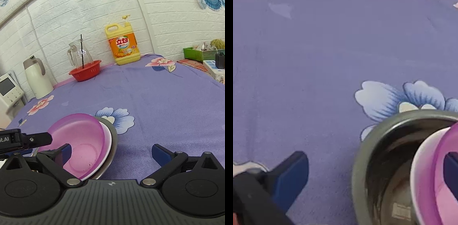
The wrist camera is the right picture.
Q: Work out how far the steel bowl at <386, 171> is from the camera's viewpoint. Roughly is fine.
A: approx. 194 millimetres
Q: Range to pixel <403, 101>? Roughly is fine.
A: approx. 283 millimetres
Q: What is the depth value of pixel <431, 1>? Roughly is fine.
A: approx. 504 millimetres
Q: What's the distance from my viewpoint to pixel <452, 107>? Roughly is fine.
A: approx. 294 millimetres
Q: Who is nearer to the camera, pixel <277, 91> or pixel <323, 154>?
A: pixel <323, 154>
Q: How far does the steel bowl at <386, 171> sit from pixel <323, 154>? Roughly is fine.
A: approx. 49 millimetres
